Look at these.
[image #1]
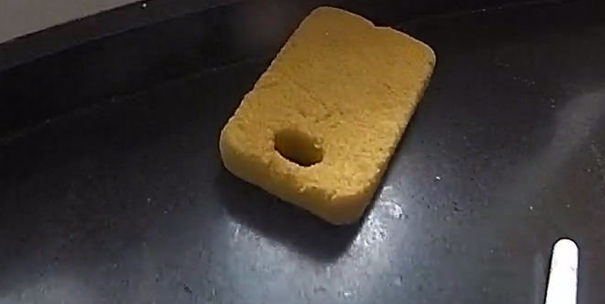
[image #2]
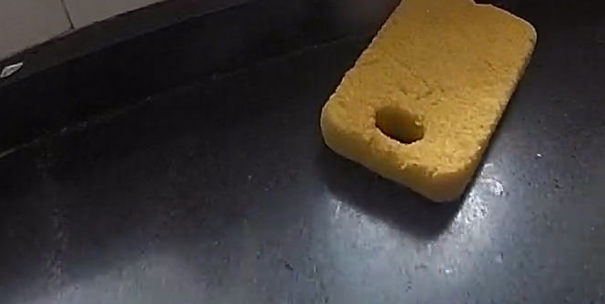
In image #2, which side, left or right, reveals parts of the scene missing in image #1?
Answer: left
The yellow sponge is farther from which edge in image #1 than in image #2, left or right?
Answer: right
